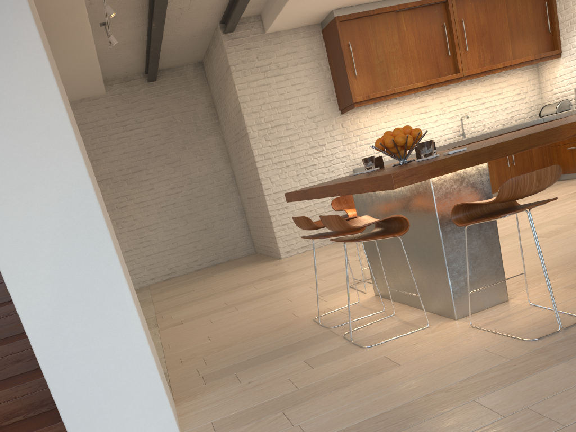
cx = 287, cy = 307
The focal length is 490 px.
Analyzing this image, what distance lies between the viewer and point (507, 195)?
220cm

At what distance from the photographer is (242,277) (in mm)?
6177

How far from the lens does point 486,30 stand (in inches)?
261

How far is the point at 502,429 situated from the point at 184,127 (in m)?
7.08

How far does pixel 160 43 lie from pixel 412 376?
5310mm

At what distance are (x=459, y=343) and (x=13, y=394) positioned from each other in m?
2.36

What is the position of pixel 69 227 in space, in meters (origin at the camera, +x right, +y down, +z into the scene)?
(-0.90, -0.33, 2.01)

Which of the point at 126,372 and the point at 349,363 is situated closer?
the point at 126,372

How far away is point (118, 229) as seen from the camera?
7.54m

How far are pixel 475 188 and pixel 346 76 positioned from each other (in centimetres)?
414

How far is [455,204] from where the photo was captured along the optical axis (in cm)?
271

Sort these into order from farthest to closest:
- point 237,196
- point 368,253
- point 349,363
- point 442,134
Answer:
point 237,196, point 442,134, point 368,253, point 349,363

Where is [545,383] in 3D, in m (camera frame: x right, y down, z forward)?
(1.01, 0.30, 1.93)

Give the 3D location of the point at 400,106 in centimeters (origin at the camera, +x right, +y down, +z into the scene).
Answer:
(158, -283, 690)

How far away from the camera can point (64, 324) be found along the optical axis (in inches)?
81.6

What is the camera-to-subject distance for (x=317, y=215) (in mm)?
6813

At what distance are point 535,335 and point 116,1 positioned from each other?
190 inches

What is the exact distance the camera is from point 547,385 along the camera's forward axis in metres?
1.91

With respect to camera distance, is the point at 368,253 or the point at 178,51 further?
the point at 178,51

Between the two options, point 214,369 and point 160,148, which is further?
point 160,148

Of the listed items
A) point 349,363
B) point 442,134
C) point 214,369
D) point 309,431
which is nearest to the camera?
point 309,431

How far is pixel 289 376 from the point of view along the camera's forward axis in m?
2.69

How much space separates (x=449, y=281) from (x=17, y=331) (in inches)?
103
